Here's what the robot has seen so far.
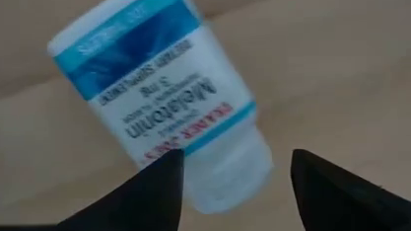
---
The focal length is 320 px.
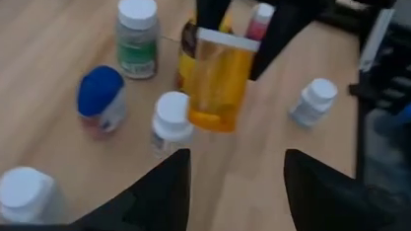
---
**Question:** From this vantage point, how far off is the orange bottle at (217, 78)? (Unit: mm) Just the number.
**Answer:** 220

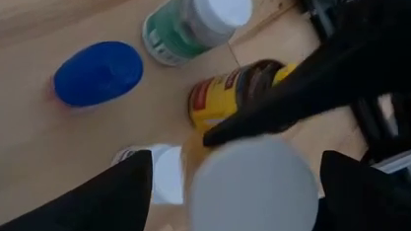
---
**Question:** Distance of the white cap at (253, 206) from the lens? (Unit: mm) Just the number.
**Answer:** 103

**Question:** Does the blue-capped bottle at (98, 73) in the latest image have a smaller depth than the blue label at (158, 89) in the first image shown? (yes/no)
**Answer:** No

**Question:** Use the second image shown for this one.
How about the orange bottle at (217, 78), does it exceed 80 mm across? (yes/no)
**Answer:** No

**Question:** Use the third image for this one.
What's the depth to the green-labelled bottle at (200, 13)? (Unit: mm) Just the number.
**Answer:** 260

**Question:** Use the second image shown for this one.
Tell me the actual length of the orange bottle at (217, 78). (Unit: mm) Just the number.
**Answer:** 69

